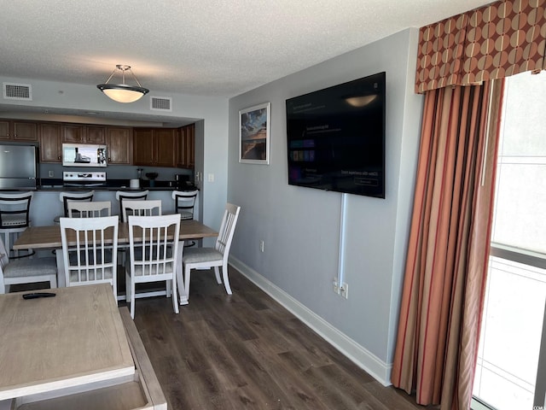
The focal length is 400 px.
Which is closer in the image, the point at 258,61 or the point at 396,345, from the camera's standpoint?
the point at 396,345

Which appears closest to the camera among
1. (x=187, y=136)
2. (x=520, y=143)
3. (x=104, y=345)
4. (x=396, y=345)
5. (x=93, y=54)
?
(x=104, y=345)

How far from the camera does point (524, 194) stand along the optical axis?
85.7 inches

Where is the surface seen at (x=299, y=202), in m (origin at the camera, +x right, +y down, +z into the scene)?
(0.26, -0.03, 3.79)

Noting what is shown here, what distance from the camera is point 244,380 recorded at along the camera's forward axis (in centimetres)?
272

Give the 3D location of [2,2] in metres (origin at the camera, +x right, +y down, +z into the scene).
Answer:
(-1.53, -1.15, 2.26)

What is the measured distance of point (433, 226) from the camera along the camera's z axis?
2.41m

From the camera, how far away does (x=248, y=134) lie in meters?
4.82

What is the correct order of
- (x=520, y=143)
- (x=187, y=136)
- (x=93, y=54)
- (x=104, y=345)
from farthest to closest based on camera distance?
1. (x=187, y=136)
2. (x=93, y=54)
3. (x=520, y=143)
4. (x=104, y=345)

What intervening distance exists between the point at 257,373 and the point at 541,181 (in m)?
2.13

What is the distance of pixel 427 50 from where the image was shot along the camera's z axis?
94.9 inches

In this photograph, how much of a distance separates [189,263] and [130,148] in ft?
16.0

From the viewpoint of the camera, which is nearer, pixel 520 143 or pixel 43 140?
pixel 520 143

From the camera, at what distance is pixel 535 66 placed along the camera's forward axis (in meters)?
1.84

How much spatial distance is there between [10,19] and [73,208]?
2.20 metres

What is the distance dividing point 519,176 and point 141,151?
23.5 feet

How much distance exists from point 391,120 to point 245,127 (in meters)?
2.58

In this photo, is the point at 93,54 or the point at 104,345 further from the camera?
the point at 93,54

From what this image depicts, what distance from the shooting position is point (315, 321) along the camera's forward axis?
3531 mm

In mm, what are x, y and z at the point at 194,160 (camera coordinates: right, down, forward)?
(-1261, -716, 6355)

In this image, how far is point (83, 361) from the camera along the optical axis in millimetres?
1350

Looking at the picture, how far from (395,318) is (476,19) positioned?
1866mm

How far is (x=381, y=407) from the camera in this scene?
8.08 feet
